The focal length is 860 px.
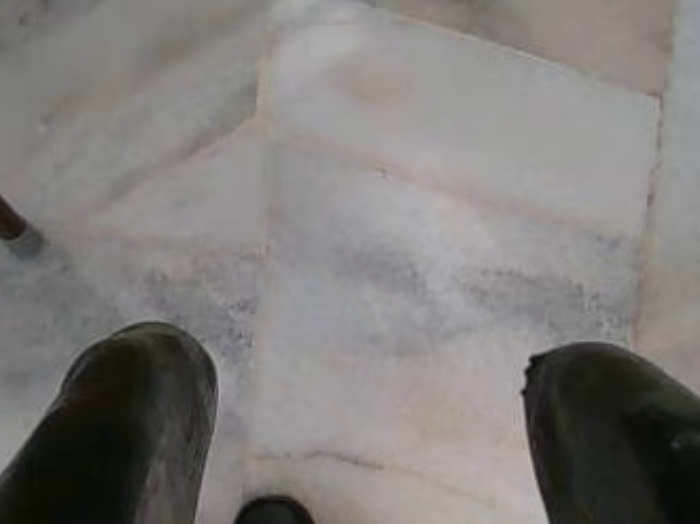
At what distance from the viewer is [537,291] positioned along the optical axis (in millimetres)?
662

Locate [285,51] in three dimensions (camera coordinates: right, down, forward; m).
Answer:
(-0.052, -0.163, 0.681)

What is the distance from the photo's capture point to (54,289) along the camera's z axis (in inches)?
25.85

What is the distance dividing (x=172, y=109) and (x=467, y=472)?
361 millimetres

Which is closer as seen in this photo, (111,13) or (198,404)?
(198,404)

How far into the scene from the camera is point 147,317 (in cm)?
65.4

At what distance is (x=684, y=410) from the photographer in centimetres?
7.7

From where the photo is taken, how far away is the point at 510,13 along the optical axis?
685 mm

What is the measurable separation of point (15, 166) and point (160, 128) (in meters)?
0.117

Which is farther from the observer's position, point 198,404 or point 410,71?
point 410,71

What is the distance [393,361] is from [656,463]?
1.917ft

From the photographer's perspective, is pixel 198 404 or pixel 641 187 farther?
pixel 641 187

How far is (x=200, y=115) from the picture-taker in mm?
675

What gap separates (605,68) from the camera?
0.683m

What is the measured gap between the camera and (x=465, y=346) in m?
0.656

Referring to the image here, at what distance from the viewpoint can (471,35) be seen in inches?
26.91

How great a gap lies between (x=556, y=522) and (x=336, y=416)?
563 mm

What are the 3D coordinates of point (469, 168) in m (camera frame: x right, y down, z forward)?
(0.092, -0.071, 0.672)

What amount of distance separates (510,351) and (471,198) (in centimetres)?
12.1

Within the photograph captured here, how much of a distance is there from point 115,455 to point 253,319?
1.935 ft

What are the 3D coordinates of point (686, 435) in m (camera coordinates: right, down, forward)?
(0.029, 0.015, 0.073)
